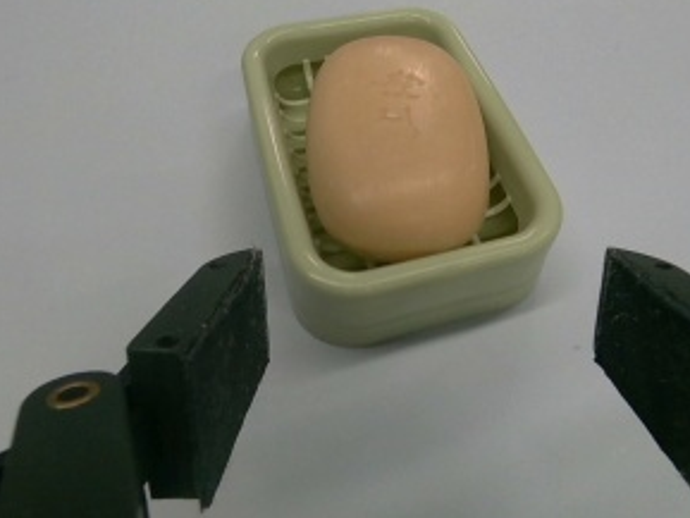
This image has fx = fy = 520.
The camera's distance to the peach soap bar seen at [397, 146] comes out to 149mm.
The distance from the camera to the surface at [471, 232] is 155mm.
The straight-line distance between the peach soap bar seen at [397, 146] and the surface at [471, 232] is 34mm.
